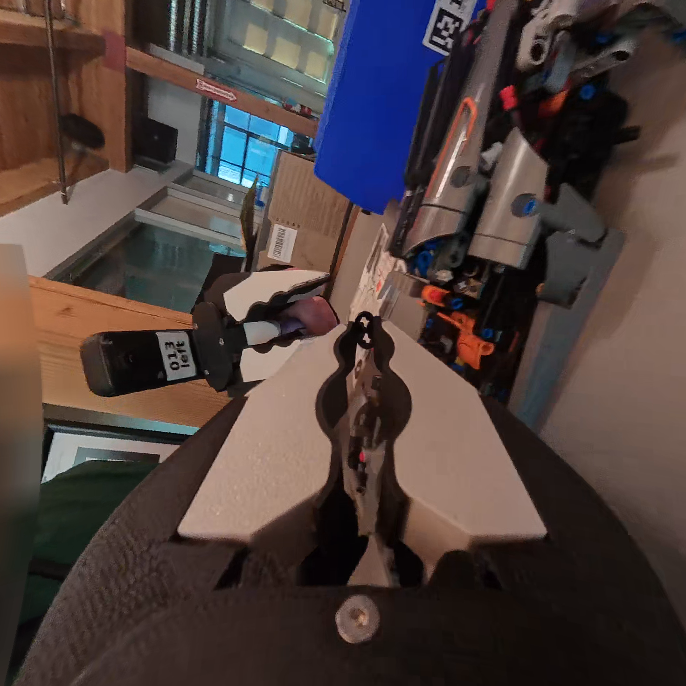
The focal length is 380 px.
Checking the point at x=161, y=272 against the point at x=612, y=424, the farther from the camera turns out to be the point at x=161, y=272.
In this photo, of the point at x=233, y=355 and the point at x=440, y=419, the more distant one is the point at x=233, y=355.
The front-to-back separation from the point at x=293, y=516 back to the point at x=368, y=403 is 17 cm.
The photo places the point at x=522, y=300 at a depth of 16 cm.
